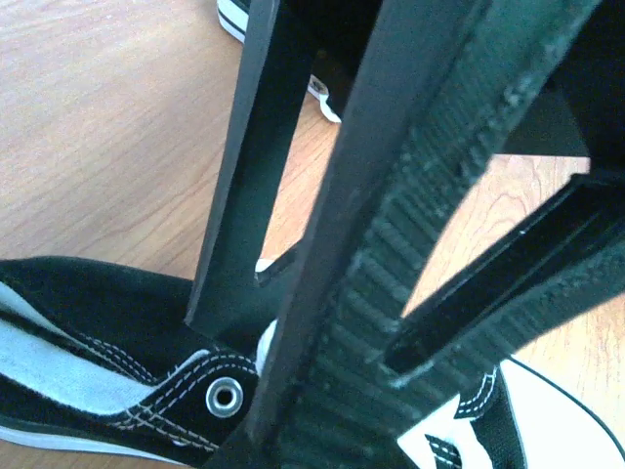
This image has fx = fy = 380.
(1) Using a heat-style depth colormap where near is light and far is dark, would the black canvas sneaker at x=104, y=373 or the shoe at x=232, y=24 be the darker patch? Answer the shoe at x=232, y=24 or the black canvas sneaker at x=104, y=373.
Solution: the shoe
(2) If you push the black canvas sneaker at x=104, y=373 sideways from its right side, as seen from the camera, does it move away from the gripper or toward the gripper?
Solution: away from the gripper
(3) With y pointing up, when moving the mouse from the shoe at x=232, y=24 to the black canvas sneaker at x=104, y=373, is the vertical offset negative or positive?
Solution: negative
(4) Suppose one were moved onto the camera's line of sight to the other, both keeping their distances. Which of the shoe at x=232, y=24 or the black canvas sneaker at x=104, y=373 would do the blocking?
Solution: the black canvas sneaker
